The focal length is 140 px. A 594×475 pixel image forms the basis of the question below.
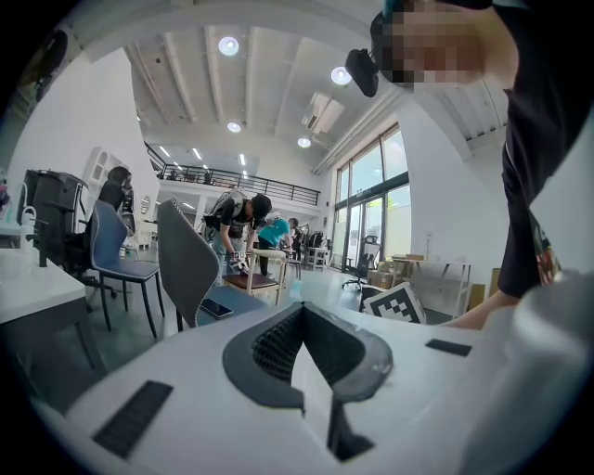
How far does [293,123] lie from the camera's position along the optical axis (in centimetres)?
489.8

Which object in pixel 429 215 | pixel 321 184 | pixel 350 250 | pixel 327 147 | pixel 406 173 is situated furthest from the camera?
pixel 321 184

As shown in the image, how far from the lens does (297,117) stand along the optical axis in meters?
4.552

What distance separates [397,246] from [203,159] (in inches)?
364.95

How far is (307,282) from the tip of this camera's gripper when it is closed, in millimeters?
2972

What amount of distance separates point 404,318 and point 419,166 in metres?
3.274

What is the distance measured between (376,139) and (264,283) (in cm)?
498.4

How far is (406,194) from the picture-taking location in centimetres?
267.2

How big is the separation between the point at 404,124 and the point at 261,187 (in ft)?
17.756

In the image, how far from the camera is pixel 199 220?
186.43 inches

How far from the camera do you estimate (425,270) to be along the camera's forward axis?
5.566 ft

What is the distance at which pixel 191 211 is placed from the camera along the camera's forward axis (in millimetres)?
5957

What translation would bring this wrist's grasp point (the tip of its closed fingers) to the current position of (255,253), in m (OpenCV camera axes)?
(-0.290, 0.071, 0.774)

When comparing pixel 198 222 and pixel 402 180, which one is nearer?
pixel 402 180

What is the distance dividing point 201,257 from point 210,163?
8918mm

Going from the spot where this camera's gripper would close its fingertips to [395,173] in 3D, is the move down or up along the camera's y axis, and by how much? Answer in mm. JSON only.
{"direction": "up", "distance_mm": 1602}

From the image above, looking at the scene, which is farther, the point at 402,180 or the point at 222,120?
the point at 222,120

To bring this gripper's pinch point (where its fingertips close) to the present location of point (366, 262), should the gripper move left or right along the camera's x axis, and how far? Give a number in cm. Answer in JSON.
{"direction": "right", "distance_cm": 131.7}

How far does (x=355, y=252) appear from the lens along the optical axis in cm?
414.8

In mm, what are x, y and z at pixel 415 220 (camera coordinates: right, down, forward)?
(2154, -264, 2173)

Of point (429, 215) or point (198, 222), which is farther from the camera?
point (198, 222)

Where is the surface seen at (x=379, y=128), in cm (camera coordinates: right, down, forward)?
(233.4, -310.7, 320.3)

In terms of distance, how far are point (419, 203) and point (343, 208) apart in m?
3.058

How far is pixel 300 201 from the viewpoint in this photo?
6095mm

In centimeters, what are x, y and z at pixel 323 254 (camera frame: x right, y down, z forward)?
(83.2, 69.3, 475.3)

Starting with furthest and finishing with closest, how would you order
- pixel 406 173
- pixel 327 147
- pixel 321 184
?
pixel 321 184, pixel 327 147, pixel 406 173

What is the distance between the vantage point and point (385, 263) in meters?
2.359
